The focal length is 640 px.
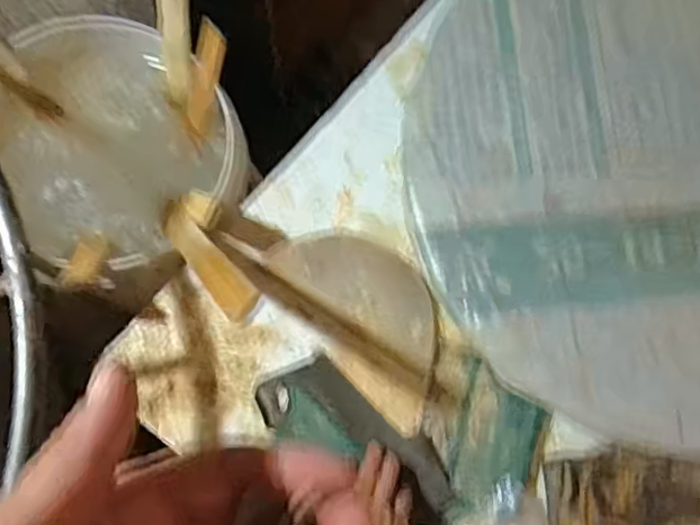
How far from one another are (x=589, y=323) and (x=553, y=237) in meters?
0.097

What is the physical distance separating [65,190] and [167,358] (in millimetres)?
244

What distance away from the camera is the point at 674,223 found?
0.677m

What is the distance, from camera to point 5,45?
747 mm

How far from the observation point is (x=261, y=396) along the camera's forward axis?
65.1cm

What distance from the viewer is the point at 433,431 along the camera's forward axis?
63.8cm

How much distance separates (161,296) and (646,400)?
0.514m

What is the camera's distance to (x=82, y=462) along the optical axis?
17.2 centimetres

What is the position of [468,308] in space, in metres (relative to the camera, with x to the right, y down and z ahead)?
(0.122, 0.049, 0.645)

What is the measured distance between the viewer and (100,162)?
0.810 m

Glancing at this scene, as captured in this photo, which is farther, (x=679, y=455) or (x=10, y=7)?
(x=10, y=7)

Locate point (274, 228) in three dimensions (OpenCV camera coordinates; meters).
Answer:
(-0.080, -0.031, 0.720)

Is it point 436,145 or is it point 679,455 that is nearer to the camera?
point 679,455

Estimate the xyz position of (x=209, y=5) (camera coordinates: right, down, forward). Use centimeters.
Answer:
(-22.6, -41.5, 118.1)

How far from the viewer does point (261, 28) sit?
1.197 metres

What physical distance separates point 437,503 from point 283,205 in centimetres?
35.8

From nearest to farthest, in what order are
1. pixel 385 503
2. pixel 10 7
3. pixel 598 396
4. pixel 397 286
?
1. pixel 385 503
2. pixel 598 396
3. pixel 397 286
4. pixel 10 7

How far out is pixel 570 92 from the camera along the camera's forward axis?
0.729 metres

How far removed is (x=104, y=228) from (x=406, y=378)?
37.7cm

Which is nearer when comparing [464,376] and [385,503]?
[385,503]

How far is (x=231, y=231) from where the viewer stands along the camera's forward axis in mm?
723

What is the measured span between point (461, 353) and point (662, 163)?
1.003ft

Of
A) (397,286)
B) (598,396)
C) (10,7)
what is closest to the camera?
(598,396)
